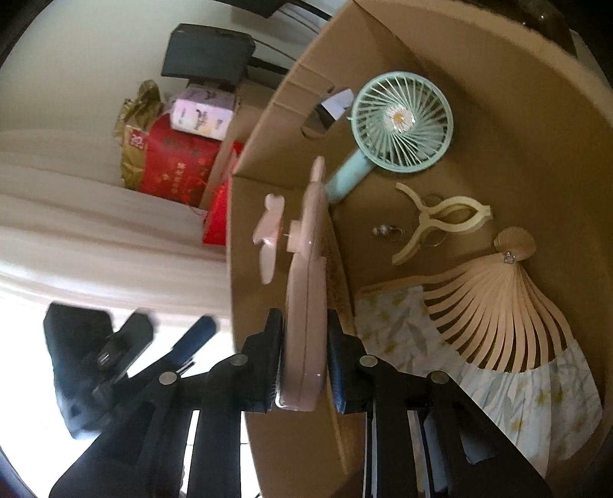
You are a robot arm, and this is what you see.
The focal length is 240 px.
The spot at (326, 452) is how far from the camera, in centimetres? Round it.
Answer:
approximately 15 cm
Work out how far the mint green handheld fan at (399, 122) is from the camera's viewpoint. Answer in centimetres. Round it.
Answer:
approximately 15 cm
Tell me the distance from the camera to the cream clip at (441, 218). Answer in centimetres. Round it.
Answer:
approximately 15 cm
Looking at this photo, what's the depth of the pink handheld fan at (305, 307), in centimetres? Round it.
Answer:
approximately 11 cm
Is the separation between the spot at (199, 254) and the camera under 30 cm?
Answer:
no
